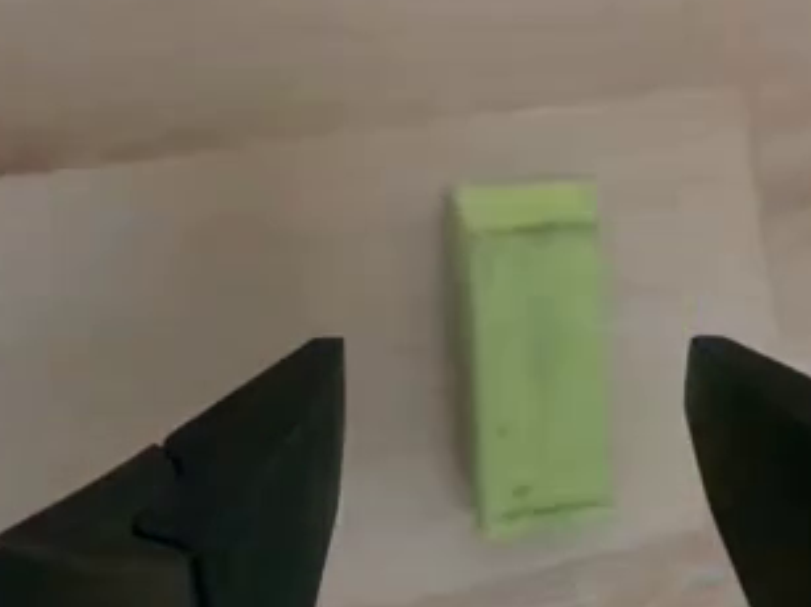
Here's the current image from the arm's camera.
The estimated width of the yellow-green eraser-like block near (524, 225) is 2.2 cm.
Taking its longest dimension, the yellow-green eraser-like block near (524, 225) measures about 5.1 cm.
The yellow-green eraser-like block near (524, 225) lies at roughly 12.7 cm from the camera.
